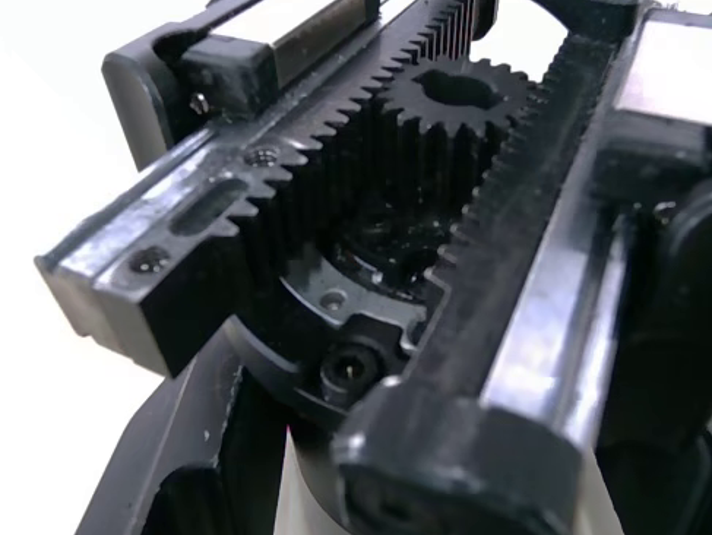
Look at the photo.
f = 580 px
In camera coordinates, the point at x=652, y=456 has a depth of 65 mm.
In camera coordinates, the point at x=360, y=221 has a depth of 67 mm.
In camera coordinates, the point at x=339, y=217 has a depth of 67 mm.
